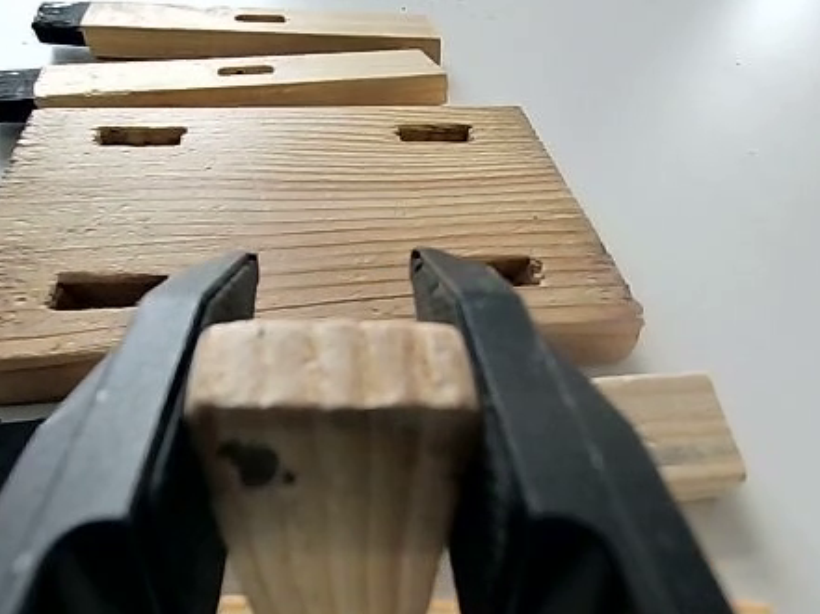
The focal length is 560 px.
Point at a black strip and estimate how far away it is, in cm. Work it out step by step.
Pixel: (56, 25)
Edge pixels: (32, 24), (80, 24)
Size in the image = 80 - 32 = 48 px
Physical size ≈ 2.5 cm
Depth = focal length · physical size / size in the image = 560 · 2.5 / 48 = 29.2 cm
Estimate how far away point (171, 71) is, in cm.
25.2
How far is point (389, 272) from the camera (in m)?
0.18
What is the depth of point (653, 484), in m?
0.05
